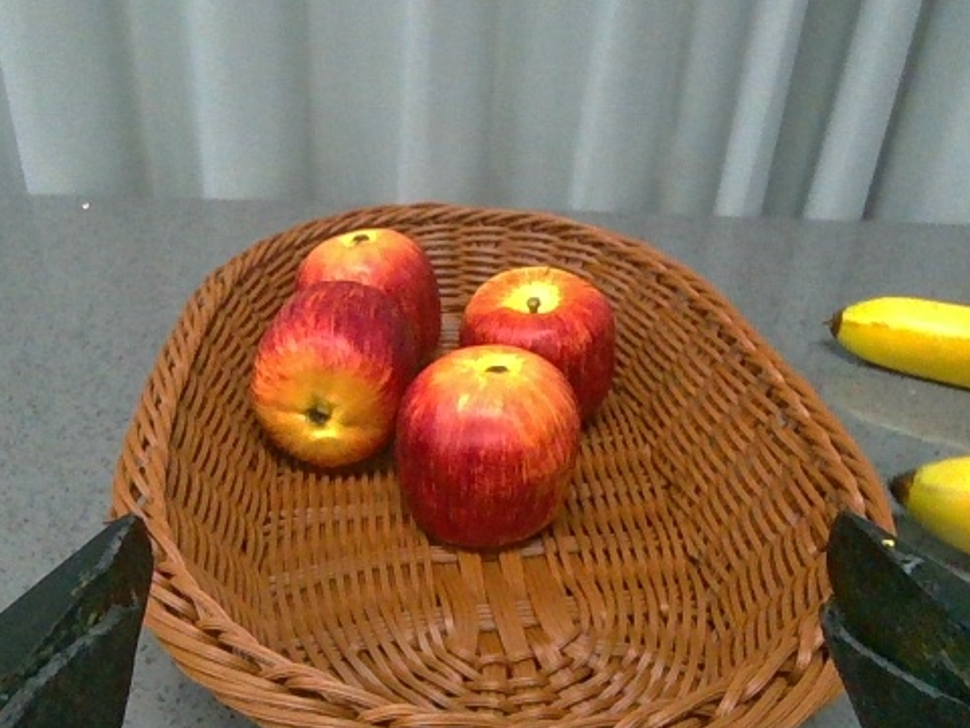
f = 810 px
How far off is the basket @ column 506, row 692 from whoever took this picture? Measure in cm. Roughly is fine. Say it as you would aloud.
twenty-four centimetres
How far off is the apples @ column 486, row 441 from whoever took this picture? Measure in cm. Roughly is fine. Say it as you would aloud.
twenty-seven centimetres
distance left right from fingers to the basket @ column 506, row 692? Measure in cm. Roughly is fine. Say it as you would aloud.
right by two centimetres
